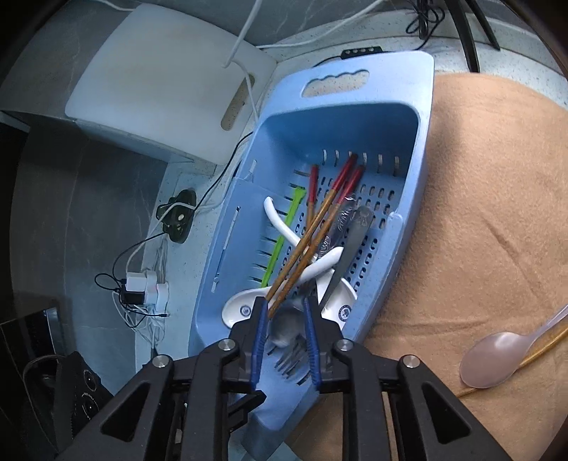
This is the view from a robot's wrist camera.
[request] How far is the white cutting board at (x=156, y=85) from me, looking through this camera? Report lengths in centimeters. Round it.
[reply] The distance between the lens and the white cutting board at (x=156, y=85) is 25 centimeters.
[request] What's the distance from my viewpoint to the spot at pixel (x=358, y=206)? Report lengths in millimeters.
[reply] Seen from the camera, the spot at pixel (x=358, y=206) lies at a depth of 196 millimeters.
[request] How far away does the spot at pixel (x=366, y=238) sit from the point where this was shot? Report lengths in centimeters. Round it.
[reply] The spot at pixel (x=366, y=238) appears at a camera distance of 19 centimeters.
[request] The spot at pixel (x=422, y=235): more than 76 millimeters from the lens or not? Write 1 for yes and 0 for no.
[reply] 1
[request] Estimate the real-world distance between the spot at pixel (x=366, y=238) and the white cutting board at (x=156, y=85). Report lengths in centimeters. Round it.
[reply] Straight-line distance, the spot at pixel (x=366, y=238) to the white cutting board at (x=156, y=85): 40 centimeters.
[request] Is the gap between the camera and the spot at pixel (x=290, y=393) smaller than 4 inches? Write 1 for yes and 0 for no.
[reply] 0
